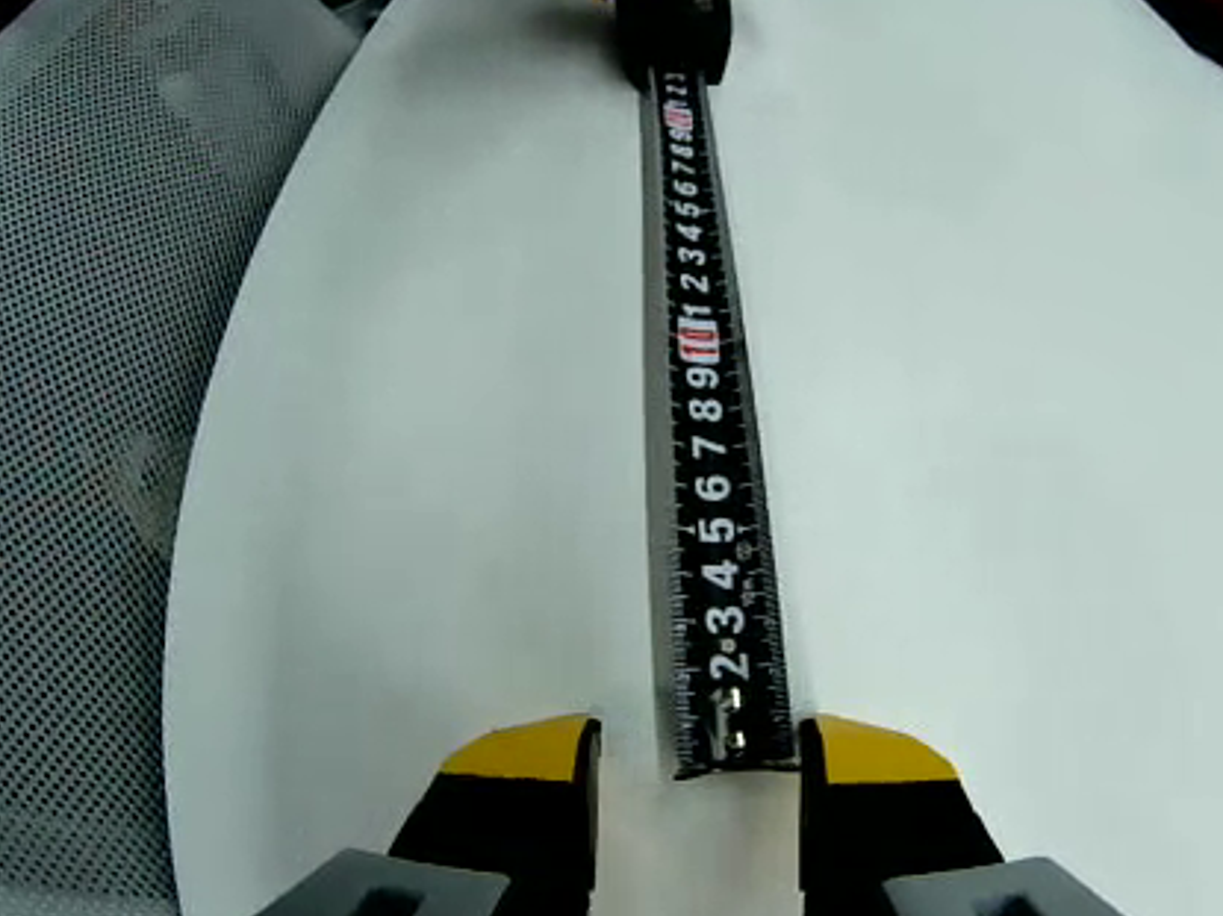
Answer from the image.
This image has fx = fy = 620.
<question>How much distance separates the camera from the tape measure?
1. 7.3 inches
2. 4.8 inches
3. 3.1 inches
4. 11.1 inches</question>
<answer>2</answer>
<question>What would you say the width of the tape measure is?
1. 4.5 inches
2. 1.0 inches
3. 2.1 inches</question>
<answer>2</answer>
